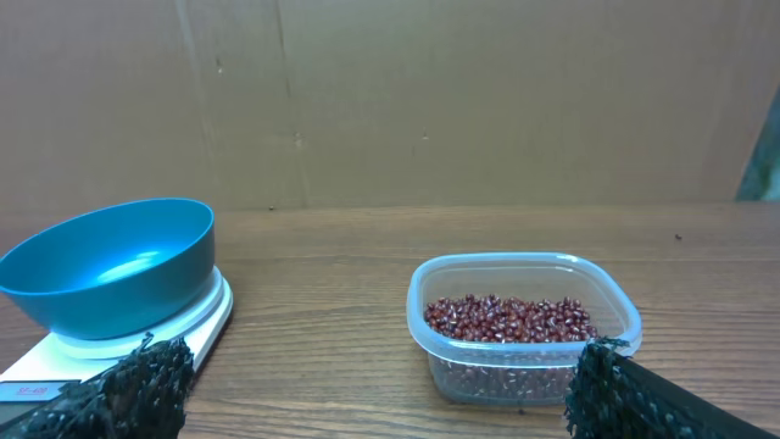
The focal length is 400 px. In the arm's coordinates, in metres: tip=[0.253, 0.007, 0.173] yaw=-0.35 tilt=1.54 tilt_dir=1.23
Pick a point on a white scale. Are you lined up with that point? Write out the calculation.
White scale: pixel (66, 359)
Spot straight below the gripper: below the picture
Gap right in the picture ≈ -0.279 m
Gap up in the picture ≈ 0.171 m
Picture right, in the arm's axes = (cos(yaw), sin(yaw)) = (cos(-0.35), sin(-0.35)) = (0.939, -0.343)
Picture up, in the arm's axes = (-sin(yaw), cos(yaw)) = (0.343, 0.939)
Move = gap right × picture right + gap up × picture up = -0.279 × (0.939, -0.343) + 0.171 × (0.343, 0.939) = (-0.203, 0.256) m
Target = tip + move = (0.253, 0.007) + (-0.203, 0.256) = (0.050, 0.263) m
Length of the move = √((-0.203)² + 0.256²) = 0.327 m
Lined up (within 0.02 m)? 0.327 ≥ 0.02, so no
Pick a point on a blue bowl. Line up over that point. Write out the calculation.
Blue bowl: pixel (117, 245)
Spot straight below the gripper: below the picture
Gap right in the picture ≈ -0.295 m
Gap up in the picture ≈ 0.288 m
Picture right, in the arm's axes = (cos(yaw), sin(yaw)) = (cos(-0.35), sin(-0.35)) = (0.939, -0.343)
Picture up, in the arm's axes = (-sin(yaw), cos(yaw)) = (0.343, 0.939)
Move = gap right × picture right + gap up × picture up = -0.295 × (0.939, -0.343) + 0.288 × (0.343, 0.939) = (-0.178, 0.372) m
Target = tip + move = (0.253, 0.007) + (-0.178, 0.372) = (0.075, 0.379) m
Length of the move = √((-0.178)² + 0.372²) = 0.412 m
Lined up before the move (within 0.02 m)? 0.412 ≥ 0.02, so no
